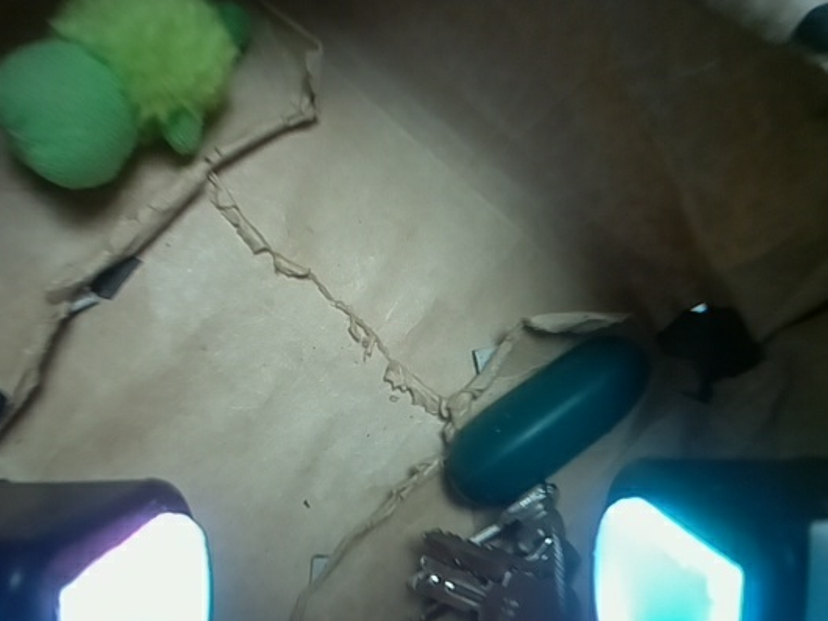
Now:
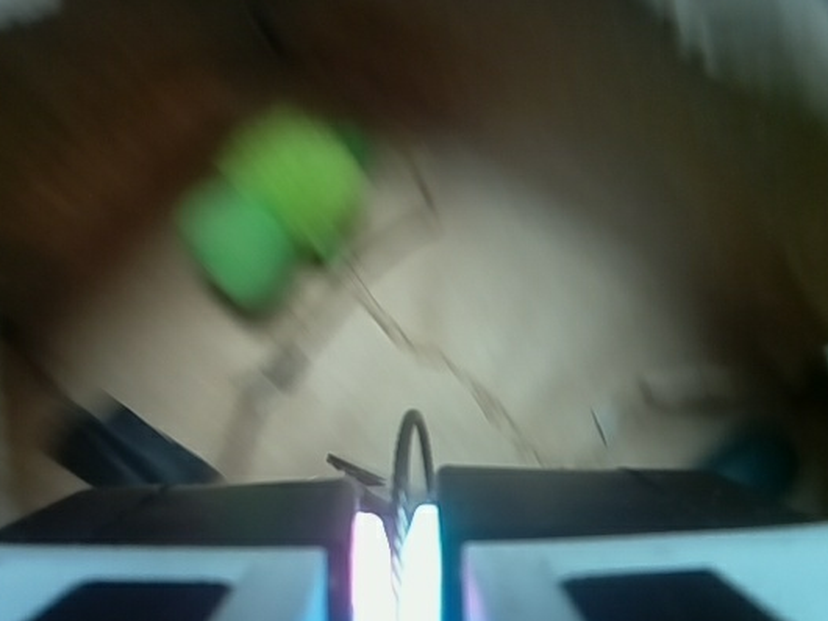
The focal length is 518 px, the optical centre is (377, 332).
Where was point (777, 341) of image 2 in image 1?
[650, 285]
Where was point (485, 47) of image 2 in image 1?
out of view
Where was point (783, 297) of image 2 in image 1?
[663, 241]
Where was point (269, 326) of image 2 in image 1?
[96, 220]
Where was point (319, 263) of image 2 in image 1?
[166, 148]
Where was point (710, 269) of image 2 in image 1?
[595, 206]
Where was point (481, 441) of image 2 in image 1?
[350, 373]
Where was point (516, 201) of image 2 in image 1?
[406, 107]
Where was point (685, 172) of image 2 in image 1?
[586, 97]
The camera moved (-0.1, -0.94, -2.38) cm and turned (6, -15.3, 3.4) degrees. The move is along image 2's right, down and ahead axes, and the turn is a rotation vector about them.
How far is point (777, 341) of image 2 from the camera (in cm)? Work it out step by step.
In image 1: (650, 285)
Lens distortion: too large to triangulate
Estimated depth ≈ 16.8 cm
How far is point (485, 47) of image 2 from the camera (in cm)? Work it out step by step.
In image 1: out of view, so can't triangulate
Estimated depth ≈ 17.4 cm
